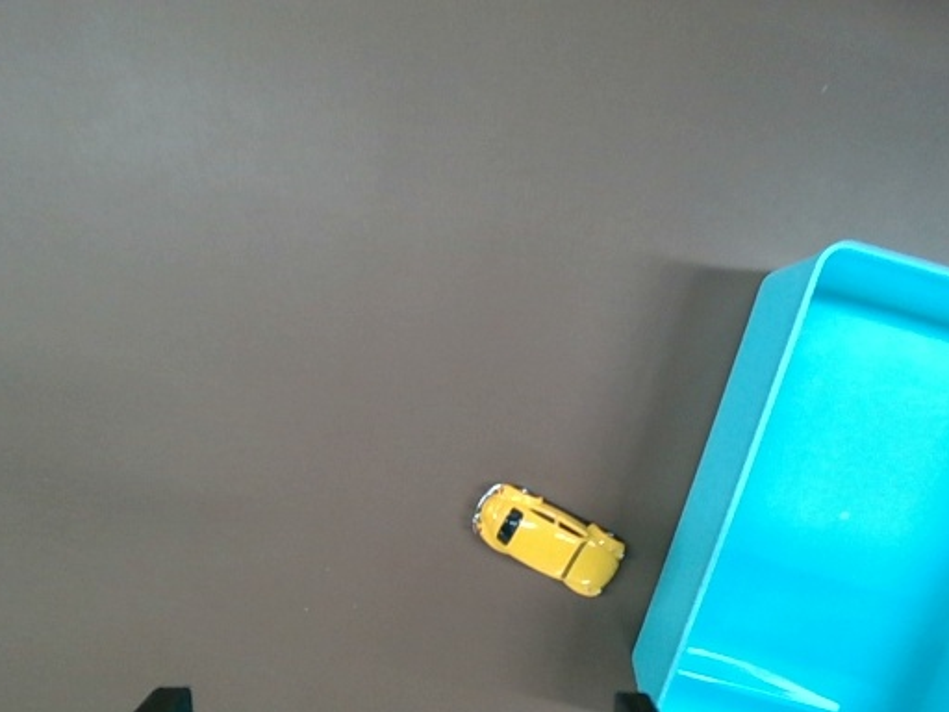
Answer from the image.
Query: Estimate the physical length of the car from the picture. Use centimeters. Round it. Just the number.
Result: 11
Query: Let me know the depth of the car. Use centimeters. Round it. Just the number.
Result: 49
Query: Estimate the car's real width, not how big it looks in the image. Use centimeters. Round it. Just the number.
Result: 5
